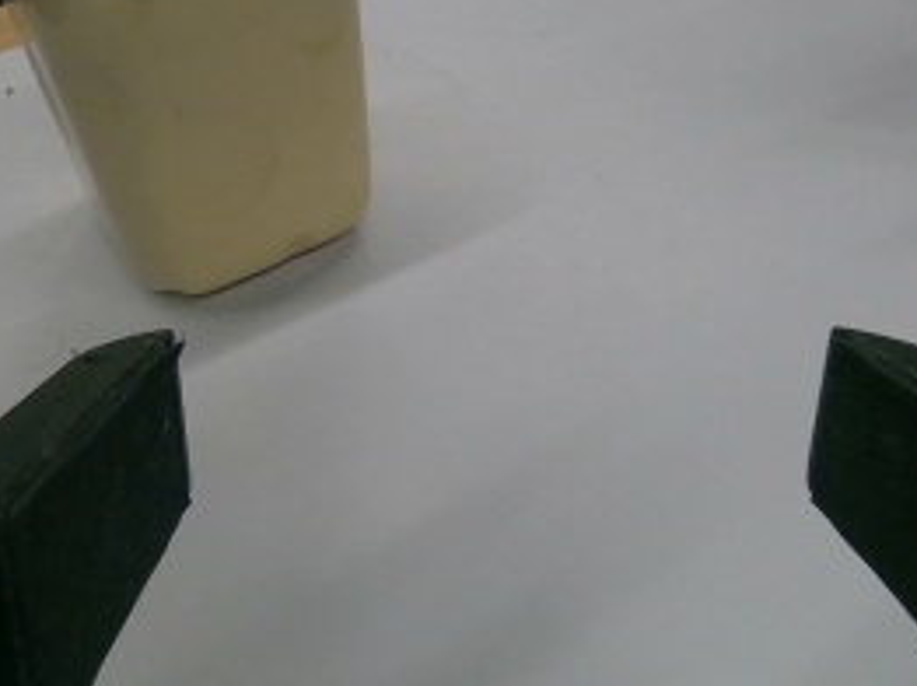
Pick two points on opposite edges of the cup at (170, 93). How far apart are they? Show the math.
Physical span ~ 8.2 cm
Edges: (49, 101), (363, 81)
Span in the image = sqrt((363 - 49)**2 + (101 - 81)**2) = 315 px
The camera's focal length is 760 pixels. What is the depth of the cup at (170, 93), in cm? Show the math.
Distance = focal length * physical span / span in the image = 760 * 8.2 / 315 = 19.8 cm
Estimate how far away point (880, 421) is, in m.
0.084
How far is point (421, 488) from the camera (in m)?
0.197
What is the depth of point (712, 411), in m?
0.212
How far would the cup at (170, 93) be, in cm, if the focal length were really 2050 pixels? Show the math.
Distance = focal length * physical span / span in the image = 2050 * 8.2 / 315 = 53.4 cm
